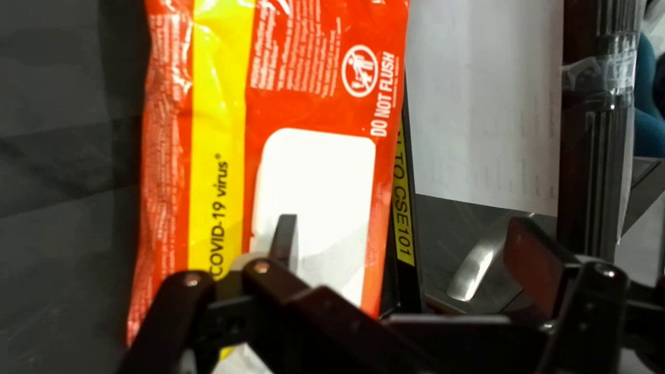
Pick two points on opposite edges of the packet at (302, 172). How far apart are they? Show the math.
True size ≈ 12.4 cm
Edge pixels: (143, 163), (392, 178)
Apparent size = √((392 - 143)² + (178 - 163)²) = 249 px
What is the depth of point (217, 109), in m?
0.151
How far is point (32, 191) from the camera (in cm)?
15.8
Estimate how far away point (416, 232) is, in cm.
27.2
